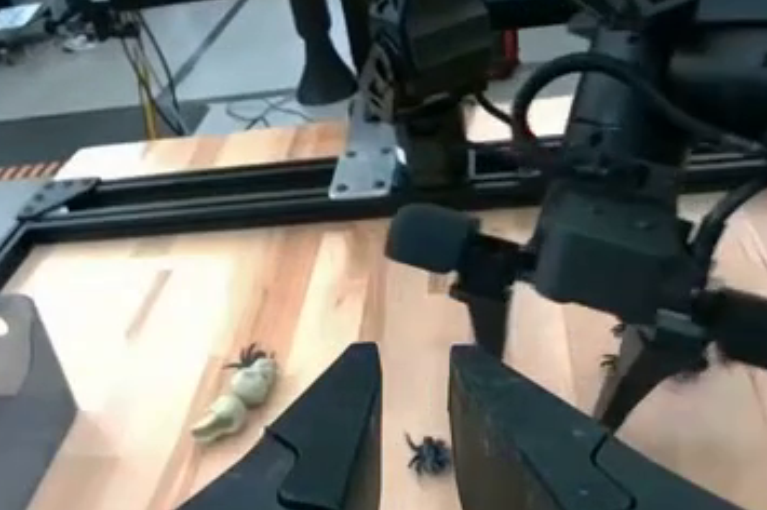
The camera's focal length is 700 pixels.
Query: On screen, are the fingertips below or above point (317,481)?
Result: Above.
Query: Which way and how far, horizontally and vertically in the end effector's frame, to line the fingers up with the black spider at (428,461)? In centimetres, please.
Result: Right: 3.0 cm, down: 17.5 cm.
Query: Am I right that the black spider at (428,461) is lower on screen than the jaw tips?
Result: Yes.
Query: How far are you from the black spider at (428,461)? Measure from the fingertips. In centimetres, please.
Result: 27.8 cm.
